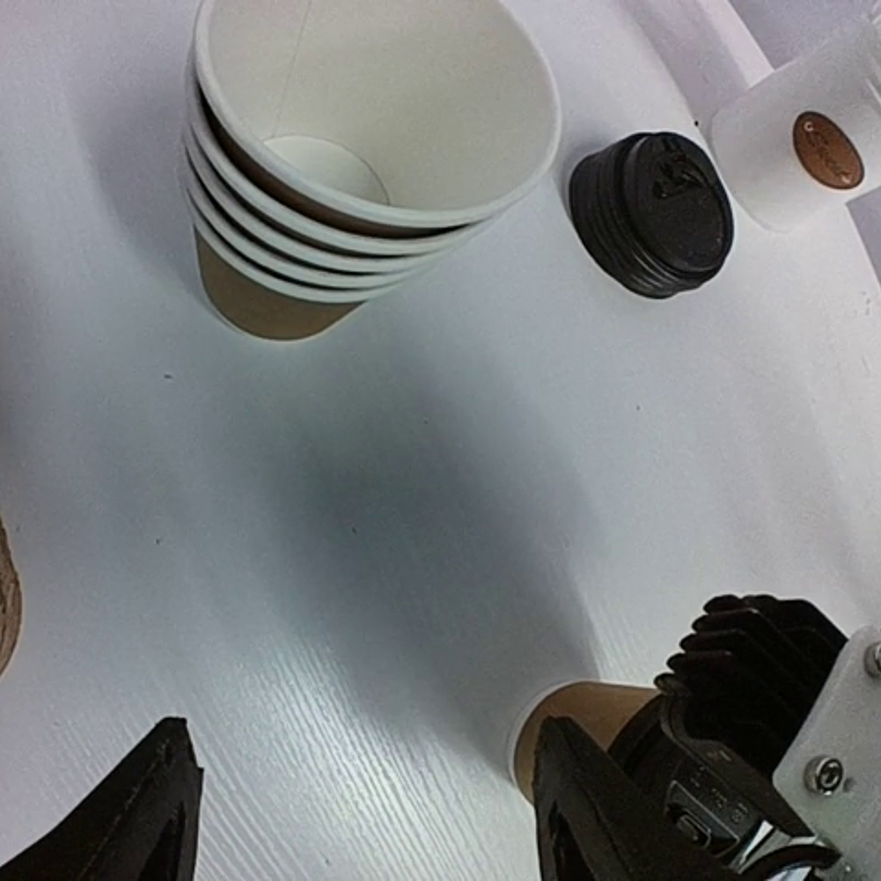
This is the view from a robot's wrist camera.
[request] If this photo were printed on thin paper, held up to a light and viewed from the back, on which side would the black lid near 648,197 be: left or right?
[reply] left
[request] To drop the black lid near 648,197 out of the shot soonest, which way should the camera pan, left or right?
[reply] left
